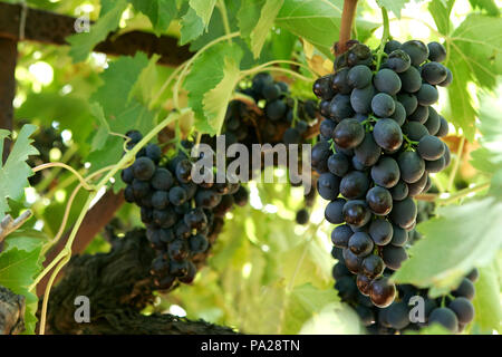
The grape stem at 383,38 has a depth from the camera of 781 mm.
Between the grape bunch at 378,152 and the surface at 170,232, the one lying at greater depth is the surface at 170,232.
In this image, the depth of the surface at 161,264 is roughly 962 mm.
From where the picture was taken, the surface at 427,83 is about 783 mm away.
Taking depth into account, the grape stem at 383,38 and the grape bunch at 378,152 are 98 mm apart.
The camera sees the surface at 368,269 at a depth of 736 mm.
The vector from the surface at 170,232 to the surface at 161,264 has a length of 37 mm.
